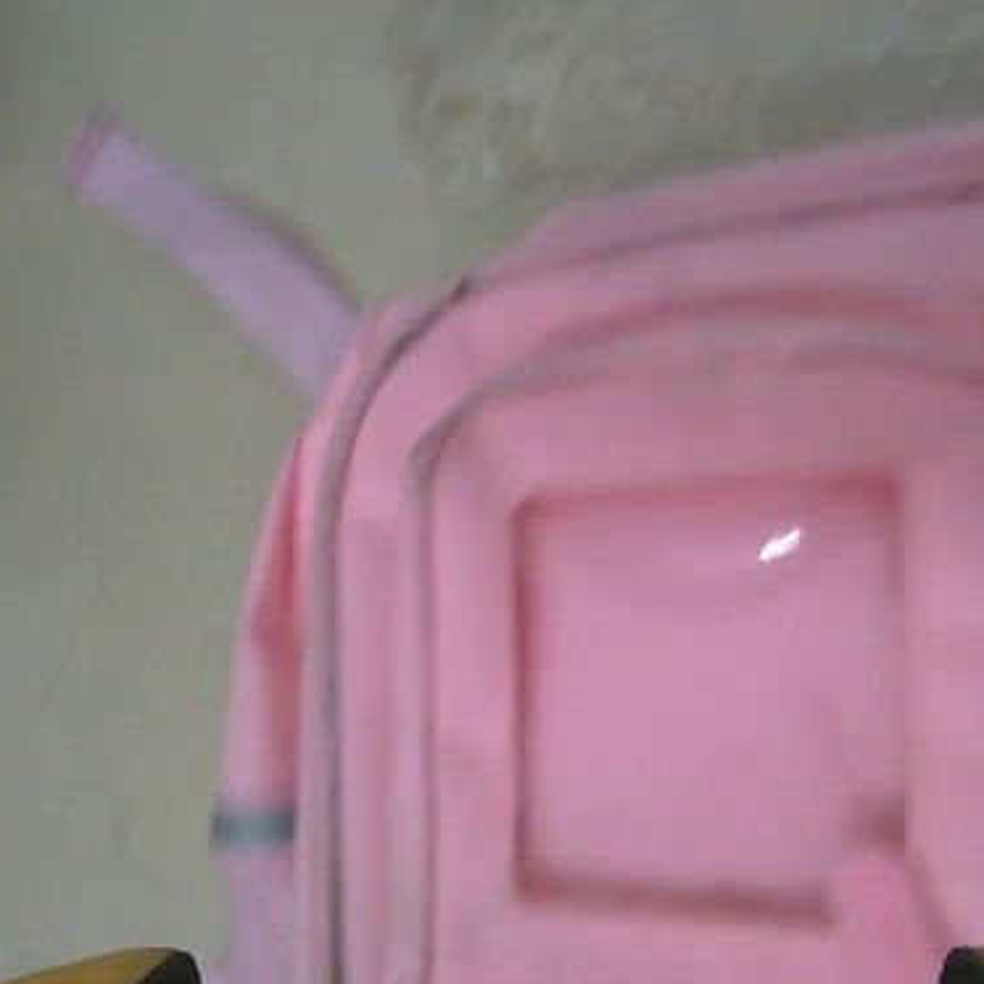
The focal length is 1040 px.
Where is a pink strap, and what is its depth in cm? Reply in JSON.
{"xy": [254, 270], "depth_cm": 31.7}
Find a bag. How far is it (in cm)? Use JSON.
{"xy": [850, 563], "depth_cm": 17.0}
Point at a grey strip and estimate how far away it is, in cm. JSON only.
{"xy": [241, 827], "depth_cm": 23.1}
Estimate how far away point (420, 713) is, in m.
0.196
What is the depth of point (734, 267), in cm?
18.0
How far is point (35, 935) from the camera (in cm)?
32.9
